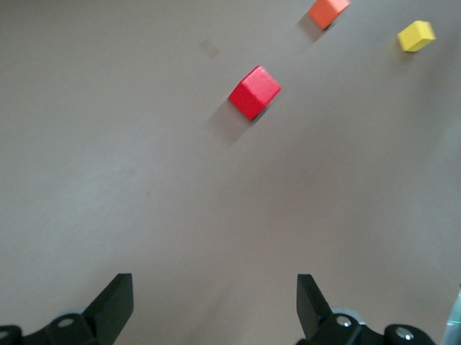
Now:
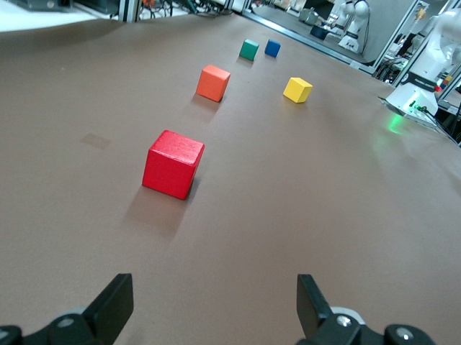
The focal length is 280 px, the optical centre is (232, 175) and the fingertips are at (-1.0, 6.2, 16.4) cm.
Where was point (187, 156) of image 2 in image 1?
[264, 95]
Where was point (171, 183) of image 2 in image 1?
[246, 107]
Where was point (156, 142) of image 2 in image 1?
[248, 75]
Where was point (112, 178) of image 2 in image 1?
[210, 86]
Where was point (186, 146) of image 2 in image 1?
[266, 85]
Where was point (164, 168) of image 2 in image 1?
[245, 97]
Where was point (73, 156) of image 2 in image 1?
[191, 58]
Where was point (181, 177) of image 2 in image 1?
[254, 108]
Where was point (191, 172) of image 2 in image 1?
[262, 108]
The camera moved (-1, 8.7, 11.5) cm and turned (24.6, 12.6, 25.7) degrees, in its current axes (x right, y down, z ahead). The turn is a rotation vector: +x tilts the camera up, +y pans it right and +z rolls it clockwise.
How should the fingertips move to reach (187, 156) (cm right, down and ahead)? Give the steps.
In image 1: (264, 95)
Lens distortion: small
With the camera's turn undone = (264, 95) rotated by (-24.6, -12.6, -25.7) degrees = (193, 222)
Shift in y = 222 - 156 = 66 px
Pixels from centre = 222 - 175 = 47 px
Depth = (focal length × move down - pixels from centre × move ahead) / shift = (280 × 8.7 - 47 × 11.5) / 66 = (2436 - 540.5) / 66 = 1895.5 / 66 = 28.7 cm
Right of the camera = (x - centre x) × depth / focal length = (187 - 232) × 28.7 / 280 = -4.6 cm
Down from the camera = (y - centre y) × depth / focal length = (156 - 175) × 28.7 / 280 = -1.9 cm
Offset = (right, down, depth) - fingertips = (-4.6, -1.9, 28.7) - (-1.0, 6.2, 16.4) = (-3.6, -8.1, 12.3) cm
Between the fingers? no
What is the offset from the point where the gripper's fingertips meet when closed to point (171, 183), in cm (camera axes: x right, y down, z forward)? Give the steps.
In image 1: (246, 107)
Lens distortion: small
With the camera's turn undone = (246, 107) rotated by (-24.6, -12.6, -25.7) degrees = (181, 240)
Shift in y = 240 - 183 = 57 px
Pixels from centre = 240 - 175 = 65 px
Depth = (focal length × move down - pixels from centre × move ahead) / shift = (280 × 8.7 - 65 × 11.5) / 57 = (2436 - 747.5) / 57 = 1688.5 / 57 = 29.6 cm
Right of the camera = (x - centre x) × depth / focal length = (171 - 232) × 29.6 / 280 = -6.4 cm
Down from the camera = (y - centre y) × depth / focal length = (183 - 175) × 29.6 / 280 = 0.8 cm
Offset = (right, down, depth) - fingertips = (-6.4, 0.8, 29.6) - (-1.0, 6.2, 16.4) = (-5.4, -5.4, 13.2) cm
Between the fingers? no
